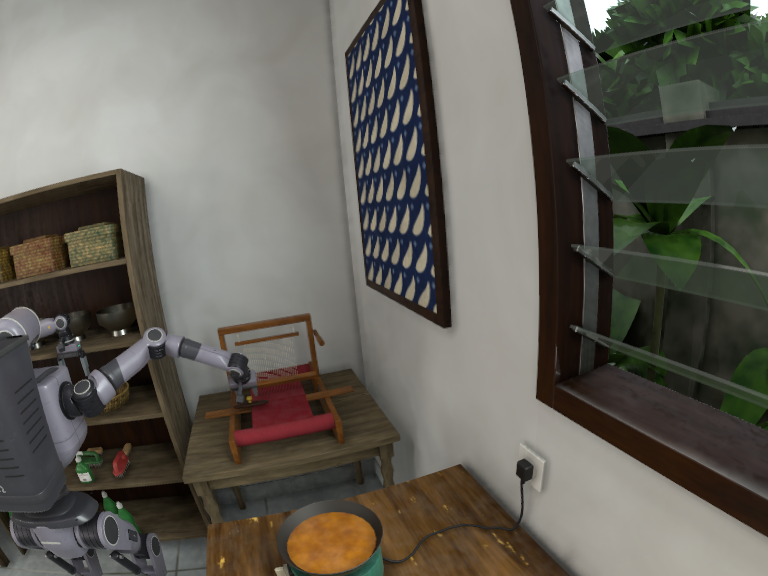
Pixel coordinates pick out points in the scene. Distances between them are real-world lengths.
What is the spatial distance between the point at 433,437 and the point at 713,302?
1.905 metres

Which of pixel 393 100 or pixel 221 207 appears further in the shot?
pixel 221 207

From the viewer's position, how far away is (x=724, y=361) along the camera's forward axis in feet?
5.605

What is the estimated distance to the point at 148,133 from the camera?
1.507m

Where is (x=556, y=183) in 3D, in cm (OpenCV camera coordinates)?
(27.1, -16.4, 56.6)

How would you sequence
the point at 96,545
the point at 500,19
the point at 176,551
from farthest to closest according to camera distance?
the point at 176,551
the point at 96,545
the point at 500,19

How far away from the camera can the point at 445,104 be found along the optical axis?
0.852 meters

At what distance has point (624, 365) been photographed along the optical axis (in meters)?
2.248

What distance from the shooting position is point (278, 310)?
73.10 inches

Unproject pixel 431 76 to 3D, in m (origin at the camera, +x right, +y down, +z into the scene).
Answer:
(0.119, -0.528, 0.885)

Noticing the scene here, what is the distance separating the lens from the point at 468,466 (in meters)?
1.024

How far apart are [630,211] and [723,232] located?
28.77 inches

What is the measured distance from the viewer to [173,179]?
5.213 feet

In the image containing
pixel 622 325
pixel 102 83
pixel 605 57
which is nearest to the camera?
pixel 102 83

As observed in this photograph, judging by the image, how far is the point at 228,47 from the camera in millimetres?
1549

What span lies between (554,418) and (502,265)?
1.032 ft

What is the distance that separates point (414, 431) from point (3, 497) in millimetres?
1397

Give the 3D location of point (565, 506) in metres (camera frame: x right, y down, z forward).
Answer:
(0.353, 0.425, 0.631)

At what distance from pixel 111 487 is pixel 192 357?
95.7 cm

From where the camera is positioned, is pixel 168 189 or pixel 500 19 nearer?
pixel 500 19

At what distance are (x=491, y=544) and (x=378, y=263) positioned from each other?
100.7 cm

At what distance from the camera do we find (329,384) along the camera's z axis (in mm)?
1837
